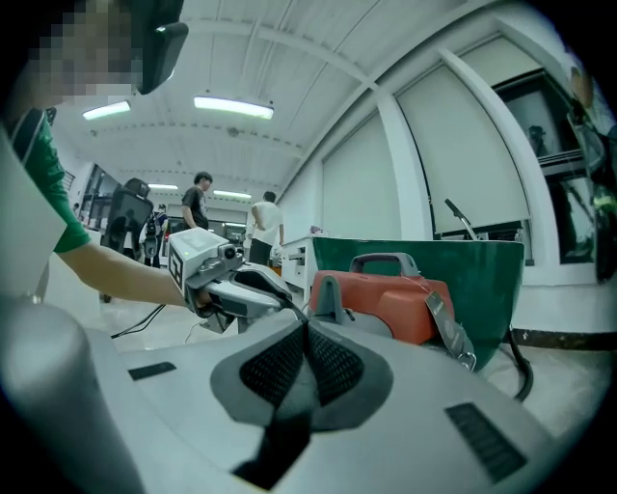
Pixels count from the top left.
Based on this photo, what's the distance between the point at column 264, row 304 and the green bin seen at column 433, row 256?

Roughly 0.53m.

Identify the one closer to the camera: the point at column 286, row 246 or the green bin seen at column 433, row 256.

The green bin seen at column 433, row 256.

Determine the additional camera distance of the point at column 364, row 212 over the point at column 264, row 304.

Roughly 1.56m.

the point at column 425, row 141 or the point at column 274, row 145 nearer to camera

The point at column 425, row 141.

